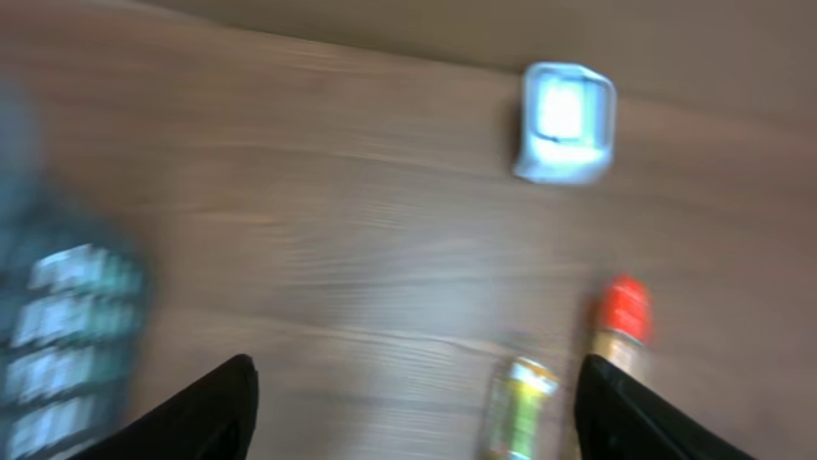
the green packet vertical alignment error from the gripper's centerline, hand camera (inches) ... 11 down
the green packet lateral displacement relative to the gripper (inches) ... 4 right
